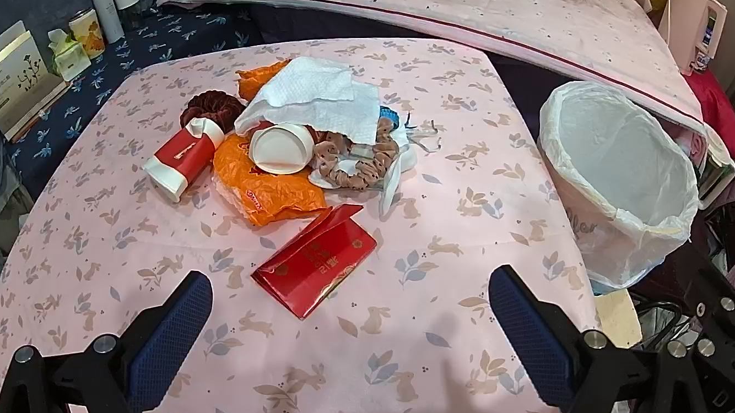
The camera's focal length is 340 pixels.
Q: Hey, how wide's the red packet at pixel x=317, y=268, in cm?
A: Around 5 centimeters.
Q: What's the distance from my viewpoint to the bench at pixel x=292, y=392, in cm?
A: Around 20 centimeters.
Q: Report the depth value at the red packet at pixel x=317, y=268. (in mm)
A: Around 259 millimeters.
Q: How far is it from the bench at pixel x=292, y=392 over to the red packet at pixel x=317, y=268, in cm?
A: Around 10 centimeters.
